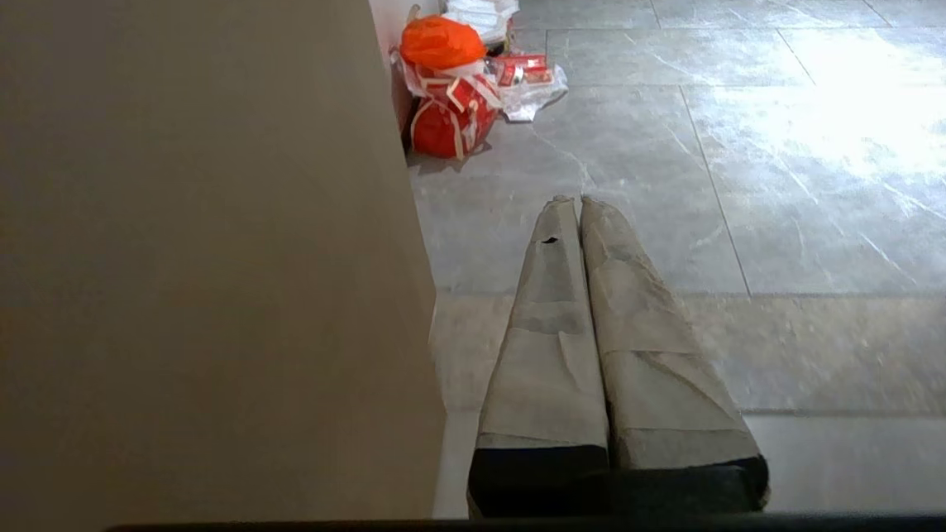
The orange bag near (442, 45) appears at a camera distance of 119 cm.
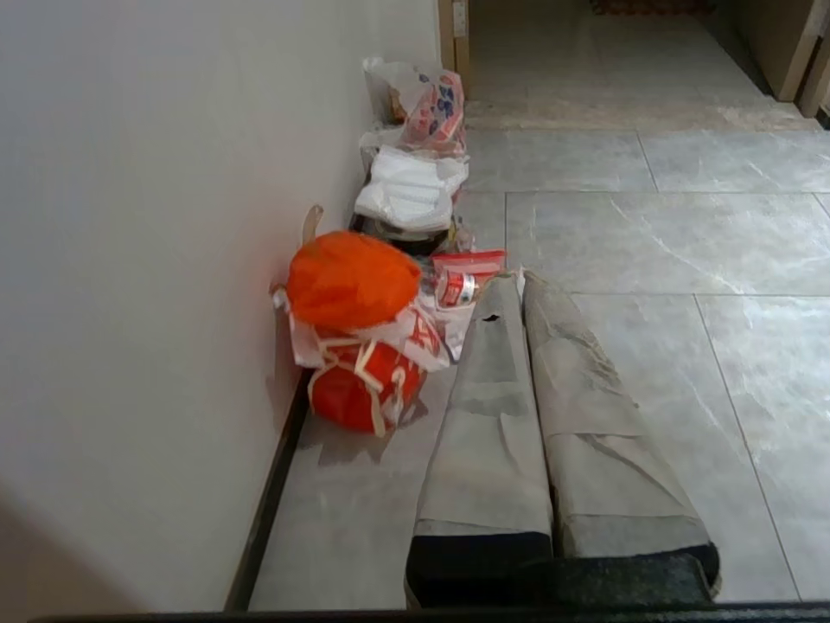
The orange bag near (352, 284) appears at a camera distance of 79 cm.
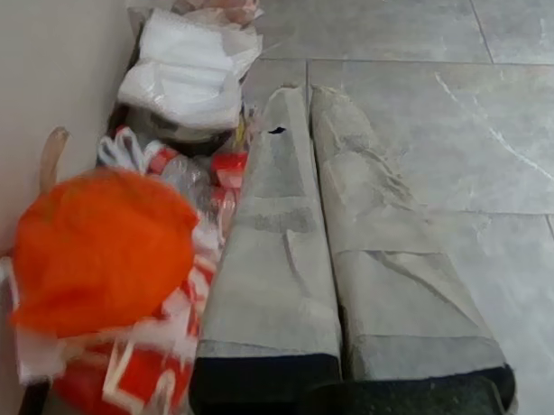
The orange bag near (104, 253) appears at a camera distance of 60 cm.
